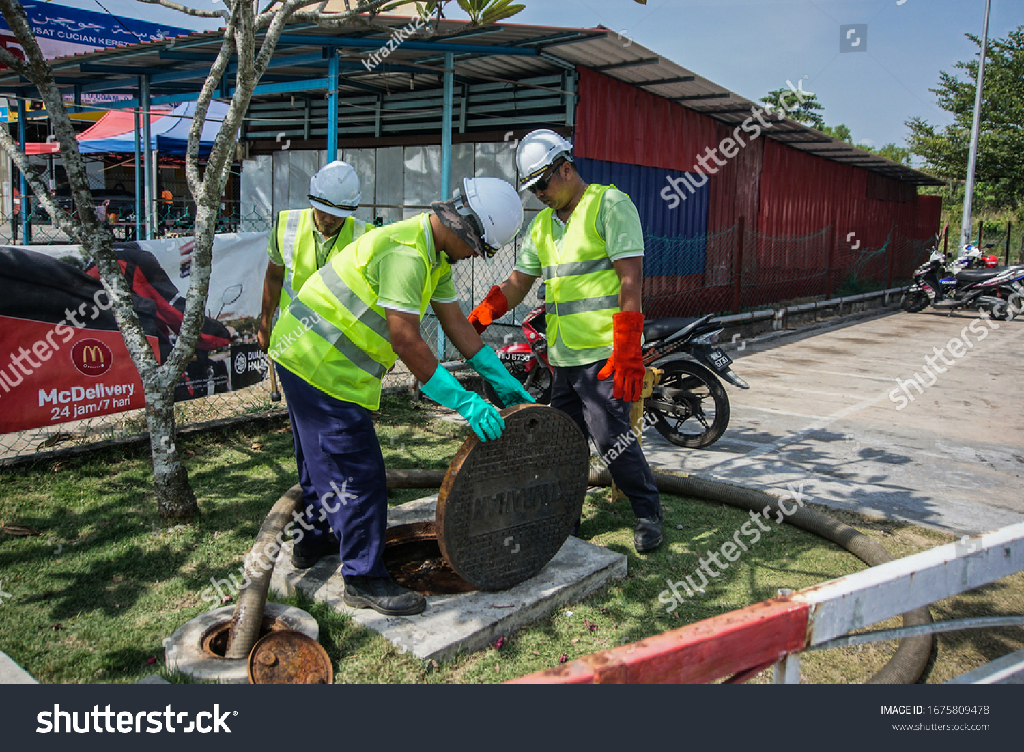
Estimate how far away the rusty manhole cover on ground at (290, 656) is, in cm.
268.2
